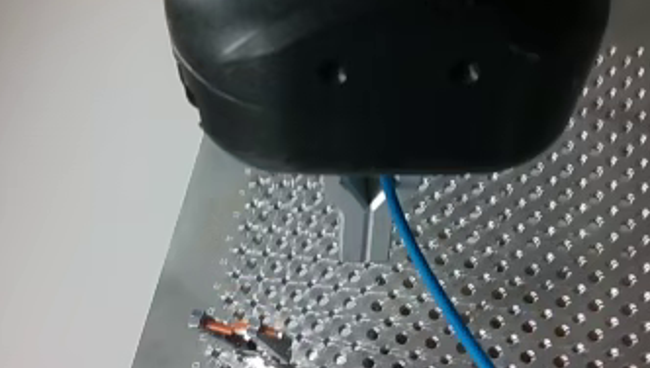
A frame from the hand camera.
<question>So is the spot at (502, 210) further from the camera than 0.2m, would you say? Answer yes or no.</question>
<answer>yes</answer>
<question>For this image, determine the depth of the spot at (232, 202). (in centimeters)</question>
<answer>48.7cm</answer>
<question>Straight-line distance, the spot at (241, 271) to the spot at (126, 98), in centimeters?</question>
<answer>24.1cm</answer>
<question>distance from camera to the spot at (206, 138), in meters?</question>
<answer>0.518m</answer>
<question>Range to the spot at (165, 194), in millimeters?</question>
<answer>526mm</answer>
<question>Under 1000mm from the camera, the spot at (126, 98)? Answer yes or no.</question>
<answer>yes</answer>
